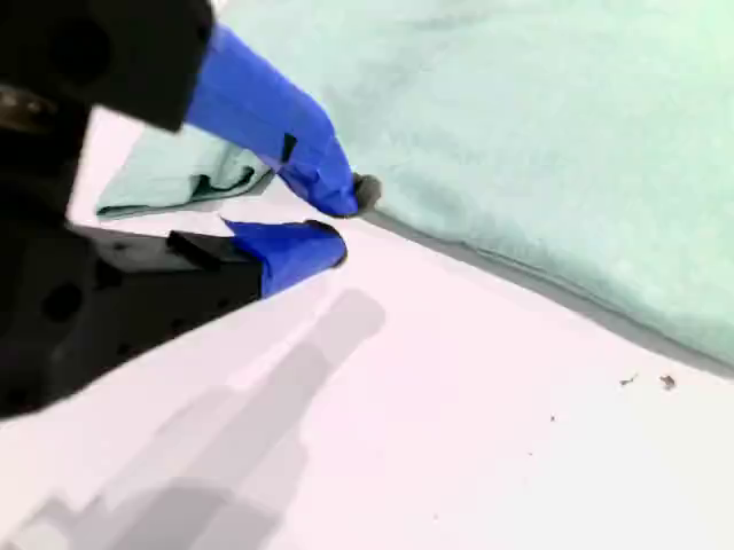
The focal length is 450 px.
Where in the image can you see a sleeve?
(173,185)

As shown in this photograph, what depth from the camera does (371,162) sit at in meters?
0.14
